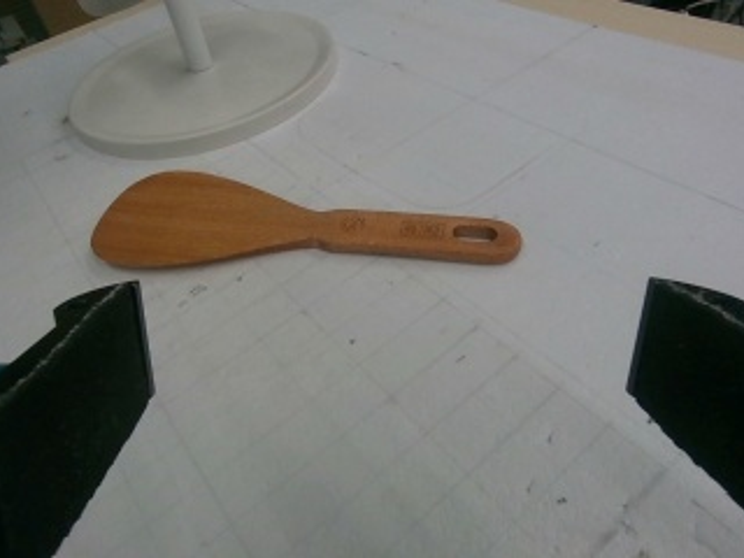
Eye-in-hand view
Q1. Let me know the length of the handle near (x=431, y=238). A rough figure will do.
A1. Approximately 9 cm

Q2. What's the z-distance of the wooden spatula near (x=189, y=217) from the camera? A rough figure will do.
A2. Approximately 27 cm

Q3. What's the as-the-crow-flies distance from the wooden spatula near (x=189, y=217) to the handle near (x=431, y=238)? A rough figure will do.
A3. Approximately 13 cm

